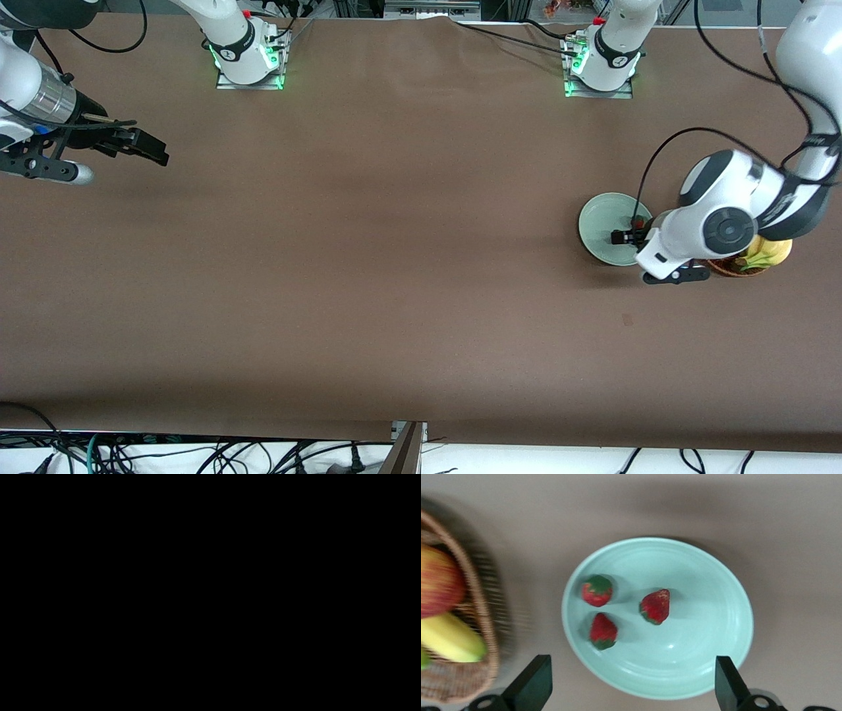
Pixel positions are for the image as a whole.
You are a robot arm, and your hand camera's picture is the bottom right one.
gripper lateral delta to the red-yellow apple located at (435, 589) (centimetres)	left by 20.2
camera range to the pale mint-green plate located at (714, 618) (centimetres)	29.8
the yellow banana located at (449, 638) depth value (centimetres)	30.7
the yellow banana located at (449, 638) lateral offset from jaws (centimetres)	left by 21.6
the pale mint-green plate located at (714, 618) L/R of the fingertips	right
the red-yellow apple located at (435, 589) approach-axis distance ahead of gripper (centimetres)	10.6
